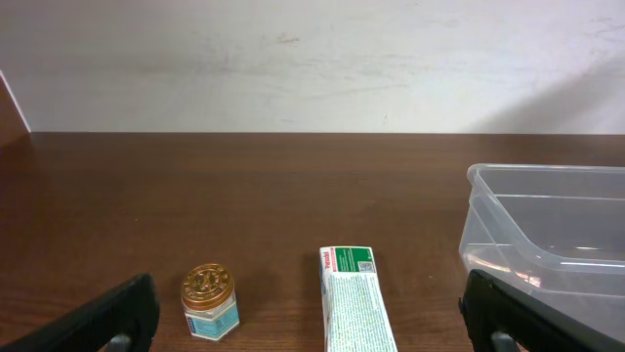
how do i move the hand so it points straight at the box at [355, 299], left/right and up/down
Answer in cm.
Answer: 3.5 centimeters right, 13.0 centimeters down
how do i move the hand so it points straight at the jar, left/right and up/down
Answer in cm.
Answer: 7.7 centimeters left, 11.6 centimeters down
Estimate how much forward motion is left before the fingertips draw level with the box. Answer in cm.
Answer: 11.6 centimeters
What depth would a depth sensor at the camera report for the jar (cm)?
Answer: 23.7 centimeters
